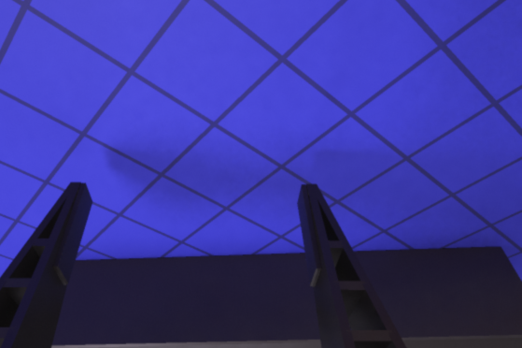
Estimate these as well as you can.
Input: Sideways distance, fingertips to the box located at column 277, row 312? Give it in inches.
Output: right by 1.4 inches
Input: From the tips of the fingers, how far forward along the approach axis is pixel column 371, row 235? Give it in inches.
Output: around 0.7 inches
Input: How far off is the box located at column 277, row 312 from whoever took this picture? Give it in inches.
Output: around 6.9 inches
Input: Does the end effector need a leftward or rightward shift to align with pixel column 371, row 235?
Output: right
